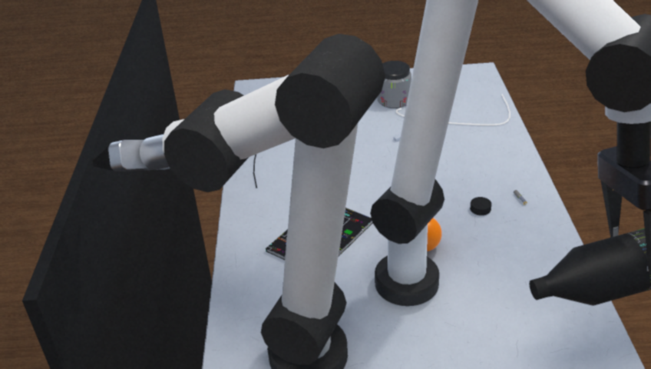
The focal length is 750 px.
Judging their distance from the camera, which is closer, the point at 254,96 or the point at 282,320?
the point at 254,96

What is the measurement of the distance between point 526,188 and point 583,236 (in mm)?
1298

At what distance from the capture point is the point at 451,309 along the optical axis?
4.479ft

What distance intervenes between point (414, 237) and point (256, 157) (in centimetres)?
64.0

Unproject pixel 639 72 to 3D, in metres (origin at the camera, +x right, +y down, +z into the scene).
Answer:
(0.384, -0.137, 0.914)

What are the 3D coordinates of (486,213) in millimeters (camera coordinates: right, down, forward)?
(340, 61, 1576)

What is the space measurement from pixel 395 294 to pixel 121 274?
21.42 inches

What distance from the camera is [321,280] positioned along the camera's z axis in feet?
3.694

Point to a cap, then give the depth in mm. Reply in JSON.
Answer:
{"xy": [480, 206], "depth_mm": 1577}

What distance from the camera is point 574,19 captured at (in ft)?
3.069

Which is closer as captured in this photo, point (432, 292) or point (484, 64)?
point (432, 292)

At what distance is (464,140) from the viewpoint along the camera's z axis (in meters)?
1.814

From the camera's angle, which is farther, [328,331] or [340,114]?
[328,331]

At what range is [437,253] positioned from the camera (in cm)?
149.0

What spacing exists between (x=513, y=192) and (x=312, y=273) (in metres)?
0.680

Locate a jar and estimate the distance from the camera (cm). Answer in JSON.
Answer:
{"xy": [395, 84], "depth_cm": 190.6}

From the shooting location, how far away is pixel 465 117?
1.900m

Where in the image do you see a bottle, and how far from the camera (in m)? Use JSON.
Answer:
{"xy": [599, 271], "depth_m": 1.047}

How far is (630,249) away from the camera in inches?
41.78

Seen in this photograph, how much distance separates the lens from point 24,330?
8.463 ft
